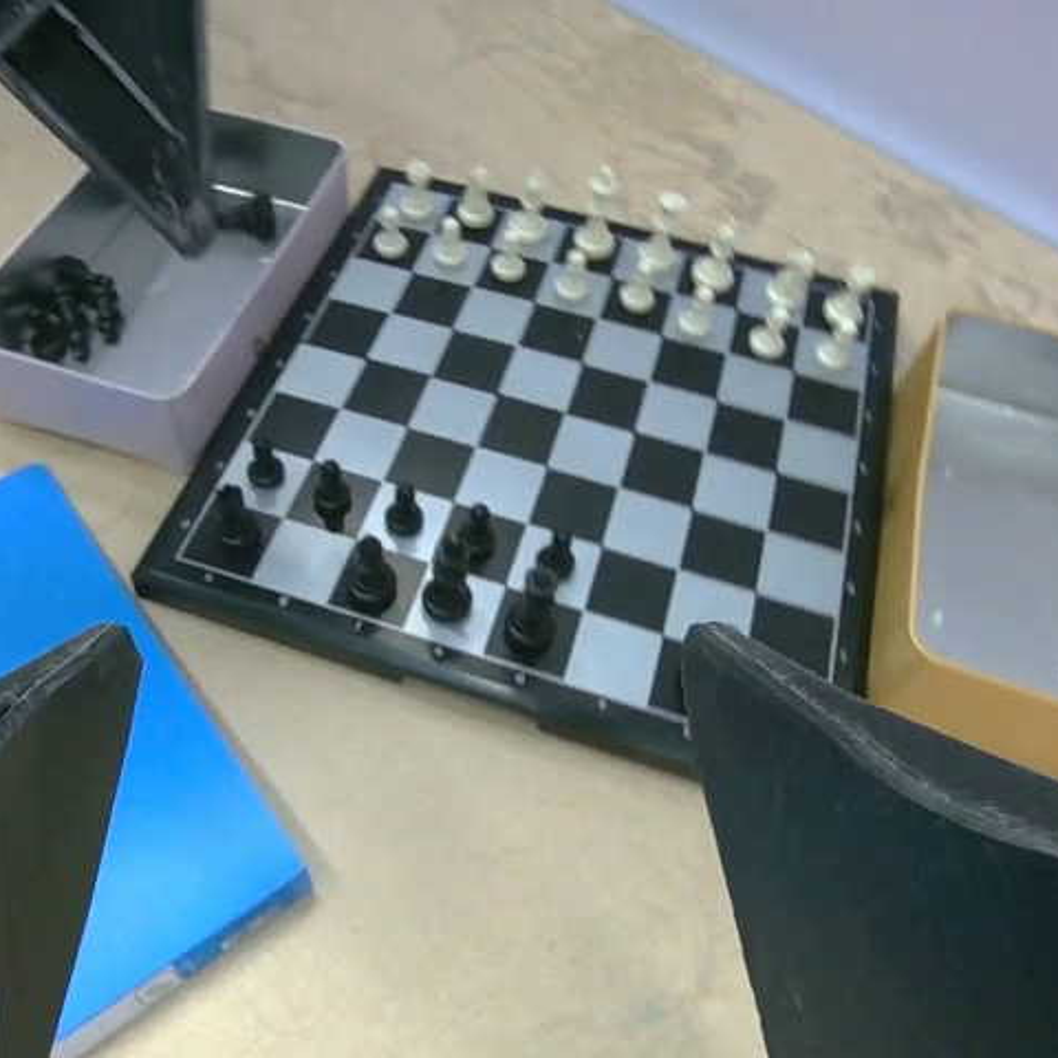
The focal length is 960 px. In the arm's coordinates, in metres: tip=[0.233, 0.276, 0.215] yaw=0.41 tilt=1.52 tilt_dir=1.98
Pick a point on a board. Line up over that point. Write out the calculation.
Board: at (512, 397)
Where the gripper would land: (400, 955)
Offset right in the picture ~ 0.049 m
Offset up in the picture ~ 0.231 m
Picture right, in the arm's axes = (cos(yaw), sin(yaw)) = (cos(0.41), sin(0.41)) = (0.917, 0.399)
Picture up, in the arm's axes = (-sin(yaw), cos(yaw)) = (-0.399, 0.917)
Move = offset right * picture right + offset up * picture up = 0.049 * (0.917, 0.399) + 0.231 * (-0.399, 0.917) = (-0.047, 0.231) m
Goal = tip + move = (0.233, 0.276) + (-0.047, 0.231) = (0.186, 0.507) m
Distance to move = sqrt((-0.047)**2 + 0.231**2) = 0.236 m
Lined up before the move (within 0.02 m)? 0.236 >= 0.02, so no
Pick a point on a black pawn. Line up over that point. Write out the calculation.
Black pawn: at (369, 583)
Where the gripper would land: (400, 955)
Offset right in the picture ~ -0.013 m
Offset up in the picture ~ 0.129 m
Picture right, in the arm's axes = (cos(yaw), sin(yaw)) = (cos(0.41), sin(0.41)) = (0.917, 0.399)
Picture up, in the arm's axes = (-sin(yaw), cos(yaw)) = (-0.399, 0.917)
Move = offset right * picture right + offset up * picture up = -0.013 * (0.917, 0.399) + 0.129 * (-0.399, 0.917) = (-0.063, 0.113) m
Goal = tip + move = (0.233, 0.276) + (-0.063, 0.113) = (0.170, 0.389) m
Distance to move = sqrt((-0.063)**2 + 0.113**2) = 0.129 m
Lined up before the move (within 0.02 m)? 0.129 >= 0.02, so no
